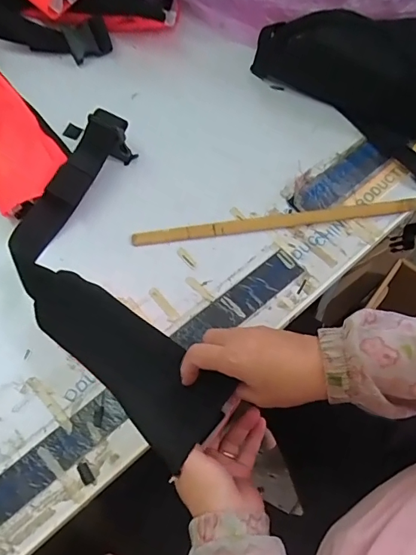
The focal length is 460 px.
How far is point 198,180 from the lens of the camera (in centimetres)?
58.4

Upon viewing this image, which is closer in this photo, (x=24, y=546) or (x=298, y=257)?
(x=24, y=546)

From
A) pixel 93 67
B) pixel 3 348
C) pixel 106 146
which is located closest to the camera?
pixel 3 348

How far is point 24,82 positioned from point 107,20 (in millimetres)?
140

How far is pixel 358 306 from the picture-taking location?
115.1cm

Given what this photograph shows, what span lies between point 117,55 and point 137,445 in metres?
0.512

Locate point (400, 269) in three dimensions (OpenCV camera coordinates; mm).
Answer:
(444, -17, 1027)

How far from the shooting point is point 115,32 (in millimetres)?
665

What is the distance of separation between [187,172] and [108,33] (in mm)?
236

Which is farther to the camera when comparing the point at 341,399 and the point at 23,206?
the point at 23,206

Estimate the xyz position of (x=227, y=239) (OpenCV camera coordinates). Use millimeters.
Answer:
(25, -42, 535)

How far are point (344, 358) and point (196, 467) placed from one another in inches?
6.09

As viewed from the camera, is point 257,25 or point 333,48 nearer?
point 333,48

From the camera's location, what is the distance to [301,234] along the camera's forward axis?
535mm

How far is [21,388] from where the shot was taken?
0.475m

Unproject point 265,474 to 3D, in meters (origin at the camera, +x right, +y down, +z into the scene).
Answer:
(0.144, 0.489, 1.089)

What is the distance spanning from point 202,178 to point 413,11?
1.121ft

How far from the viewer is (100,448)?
0.444m

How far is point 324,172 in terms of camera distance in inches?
22.37

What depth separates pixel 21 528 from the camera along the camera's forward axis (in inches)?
16.34

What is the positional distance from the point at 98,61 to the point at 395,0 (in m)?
0.391

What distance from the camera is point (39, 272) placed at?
49.8cm

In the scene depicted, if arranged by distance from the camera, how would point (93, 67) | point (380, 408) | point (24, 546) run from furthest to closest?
point (93, 67), point (24, 546), point (380, 408)
